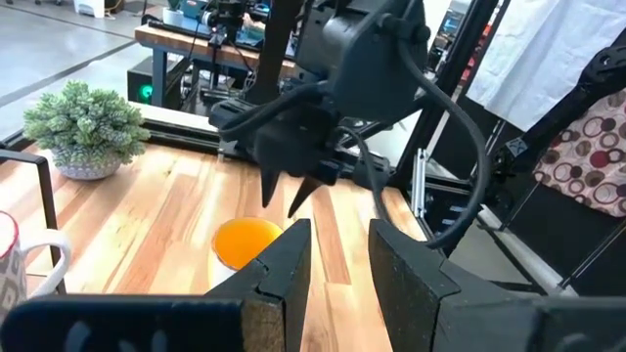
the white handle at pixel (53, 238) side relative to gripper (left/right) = Left.
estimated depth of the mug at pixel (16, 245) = 214 millimeters.
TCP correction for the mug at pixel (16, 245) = Left 215 millimeters, down 61 millimeters.
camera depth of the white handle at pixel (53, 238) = 235 millimeters.
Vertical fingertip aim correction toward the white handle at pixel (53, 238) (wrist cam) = Down.
